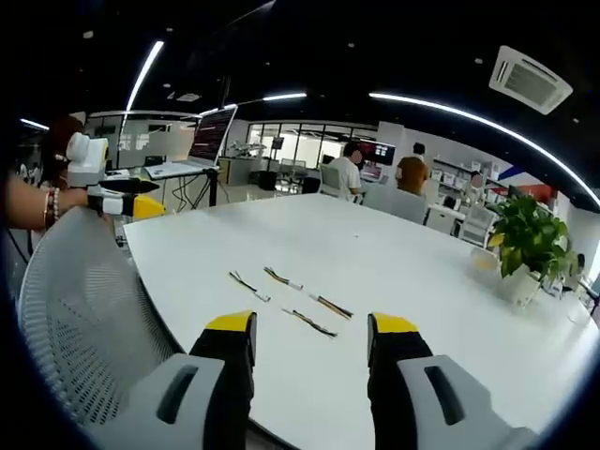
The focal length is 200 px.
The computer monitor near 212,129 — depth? 0.689 metres
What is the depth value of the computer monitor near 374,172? 3.174 metres
